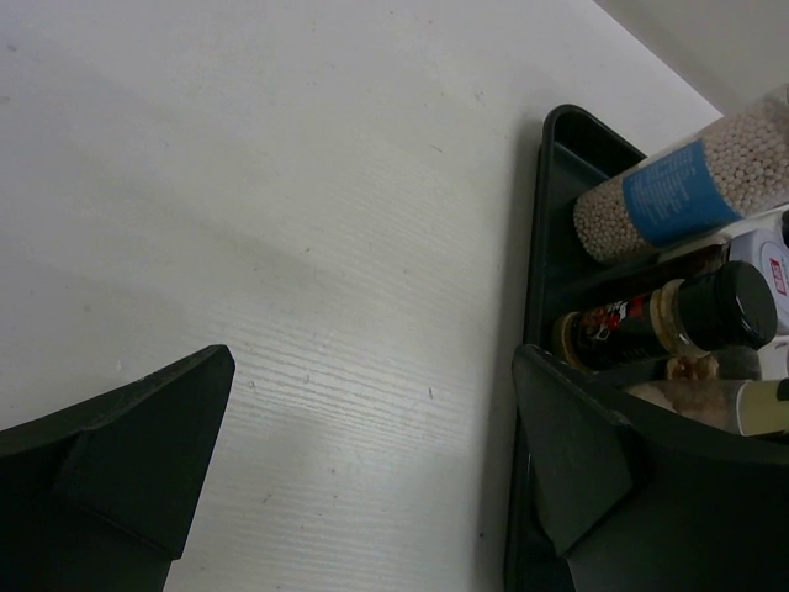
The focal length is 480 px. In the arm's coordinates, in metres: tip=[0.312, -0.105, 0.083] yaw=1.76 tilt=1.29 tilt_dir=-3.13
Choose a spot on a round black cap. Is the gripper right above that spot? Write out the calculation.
Round black cap: pixel (727, 305)
Spot straight below the gripper: (288, 392)
Error right in the image: about 0.162 m
Error up in the image: about 0.035 m
Image right, in the arm's axes = (cos(yaw), sin(yaw)) = (cos(1.76), sin(1.76)) = (-0.188, 0.982)
Image up, in the arm's axes = (-sin(yaw), cos(yaw)) = (-0.982, -0.188)
Move = error right * image right + error up * image up = 0.162 * (-0.188, 0.982) + 0.035 * (-0.982, -0.188) = (-0.065, 0.153) m
Target = tip + move = (0.312, -0.105) + (-0.065, 0.153) = (0.247, 0.048) m
Length of the move = sqrt((-0.065)^2 + 0.153^2) = 0.166 m
Lined up (within 0.02 m)? 0.166 >= 0.02, so no
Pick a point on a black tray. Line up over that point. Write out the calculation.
Black tray: pixel (582, 153)
Spot straight below the gripper: (288, 392)
Error right in the image: about 0.215 m
Error up in the image: about 0.198 m
Image right, in the arm's axes = (cos(yaw), sin(yaw)) = (cos(1.76), sin(1.76)) = (-0.188, 0.982)
Image up, in the arm's axes = (-sin(yaw), cos(yaw)) = (-0.982, -0.188)
Move = error right * image right + error up * image up = 0.215 * (-0.188, 0.982) + 0.198 * (-0.982, -0.188) = (-0.235, 0.174) m
Target = tip + move = (0.312, -0.105) + (-0.235, 0.174) = (0.077, 0.069) m
Length of the move = sqrt((-0.235)^2 + 0.174^2) = 0.292 m
Lined up before the move (within 0.02 m)? 0.292 >= 0.02, so no
